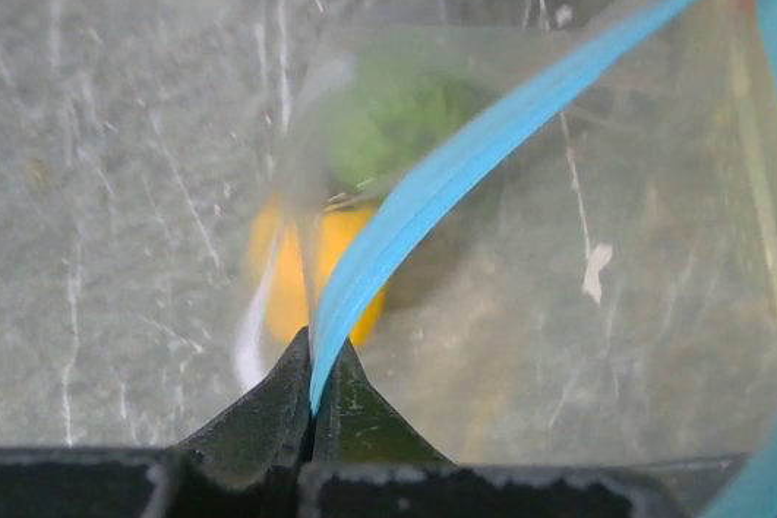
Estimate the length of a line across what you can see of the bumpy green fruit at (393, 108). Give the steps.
Physical span ≈ 7.5 cm
Opposite edges: (329, 160), (438, 73)
Span in pixels = √((438 − 329)² + (160 − 73)²) = 139 px
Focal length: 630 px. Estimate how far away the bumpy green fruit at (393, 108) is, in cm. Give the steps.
Distance from the camera = focal length × physical span ÷ span in pixels = 630 × 7.5 ÷ 139 = 34.0 cm
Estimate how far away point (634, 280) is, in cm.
33.9
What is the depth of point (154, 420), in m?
0.43
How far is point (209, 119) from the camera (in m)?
0.36
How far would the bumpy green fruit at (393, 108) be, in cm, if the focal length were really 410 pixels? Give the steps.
Distance from the camera = focal length × physical span ÷ span in pixels = 410 × 7.5 ÷ 139 = 22.1 cm
